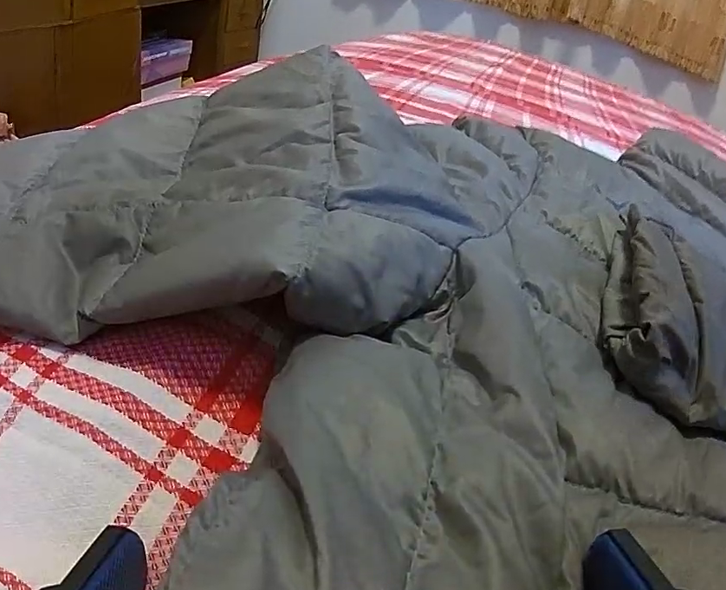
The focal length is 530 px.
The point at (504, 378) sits 126 mm from the camera.
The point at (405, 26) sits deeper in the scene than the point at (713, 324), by 1735 mm.
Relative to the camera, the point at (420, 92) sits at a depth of 478 mm.
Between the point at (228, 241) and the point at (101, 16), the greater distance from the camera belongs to the point at (101, 16).
